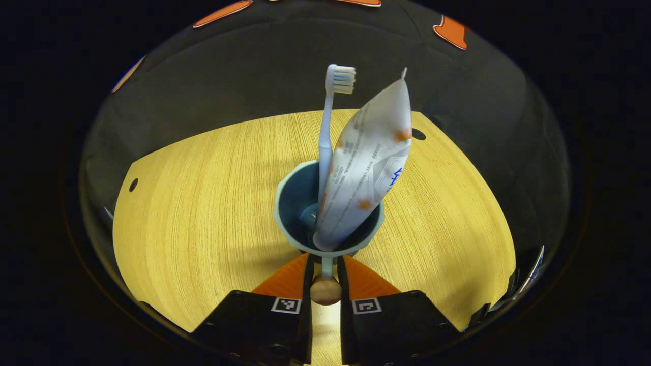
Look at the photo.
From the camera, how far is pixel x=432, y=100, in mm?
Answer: Looks like 394mm.
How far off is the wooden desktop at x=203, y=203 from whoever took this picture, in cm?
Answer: Roughly 26cm from the viewpoint.
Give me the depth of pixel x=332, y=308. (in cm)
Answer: That's 17cm.
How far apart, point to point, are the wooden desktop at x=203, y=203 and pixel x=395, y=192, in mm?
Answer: I get 389mm.
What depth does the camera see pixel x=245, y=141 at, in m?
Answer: About 0.35m.
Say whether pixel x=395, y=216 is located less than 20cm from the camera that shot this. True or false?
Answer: False.
